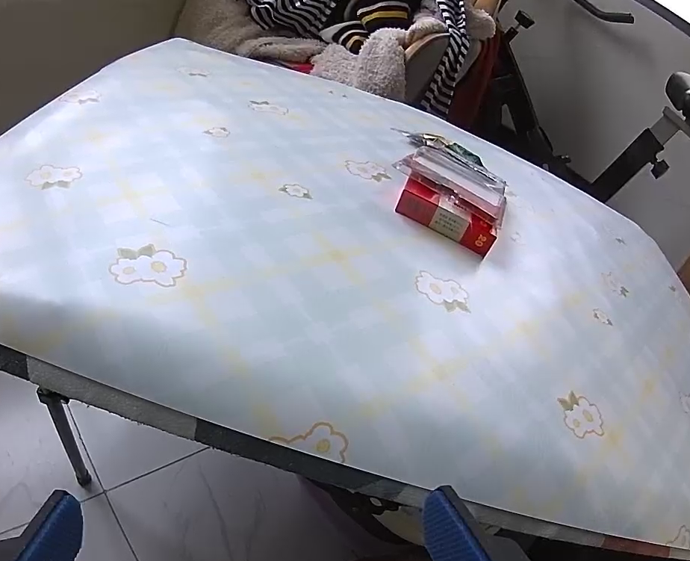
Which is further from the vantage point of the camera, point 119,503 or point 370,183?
point 119,503

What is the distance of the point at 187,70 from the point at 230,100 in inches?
4.27

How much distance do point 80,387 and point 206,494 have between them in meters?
0.50

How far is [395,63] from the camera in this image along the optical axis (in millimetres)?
736

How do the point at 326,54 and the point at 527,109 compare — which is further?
the point at 527,109

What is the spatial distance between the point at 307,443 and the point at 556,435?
166 millimetres

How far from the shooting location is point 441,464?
227 millimetres

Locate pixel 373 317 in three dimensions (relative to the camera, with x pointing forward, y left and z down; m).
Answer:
(0.283, -0.018, 0.022)

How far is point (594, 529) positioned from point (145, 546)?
58.2 cm

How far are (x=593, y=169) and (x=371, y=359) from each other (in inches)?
52.27

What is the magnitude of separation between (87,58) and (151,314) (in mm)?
991

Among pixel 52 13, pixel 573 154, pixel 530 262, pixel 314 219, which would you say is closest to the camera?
pixel 314 219

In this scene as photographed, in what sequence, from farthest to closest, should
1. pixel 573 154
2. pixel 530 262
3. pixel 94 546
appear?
1. pixel 573 154
2. pixel 94 546
3. pixel 530 262

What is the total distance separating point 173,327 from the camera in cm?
22.9

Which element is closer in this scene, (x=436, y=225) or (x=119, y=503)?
(x=436, y=225)

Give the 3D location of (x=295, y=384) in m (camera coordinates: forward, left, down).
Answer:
(0.229, 0.025, 0.053)

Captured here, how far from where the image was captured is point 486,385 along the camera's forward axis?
273 millimetres

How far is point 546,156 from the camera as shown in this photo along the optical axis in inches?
38.12

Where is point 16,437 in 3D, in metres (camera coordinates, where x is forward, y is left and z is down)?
(0.563, 0.520, 0.237)

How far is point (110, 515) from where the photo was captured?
54.0cm

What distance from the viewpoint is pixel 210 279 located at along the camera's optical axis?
263mm

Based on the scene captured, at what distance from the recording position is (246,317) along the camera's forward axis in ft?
0.82

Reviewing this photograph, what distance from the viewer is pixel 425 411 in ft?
0.79
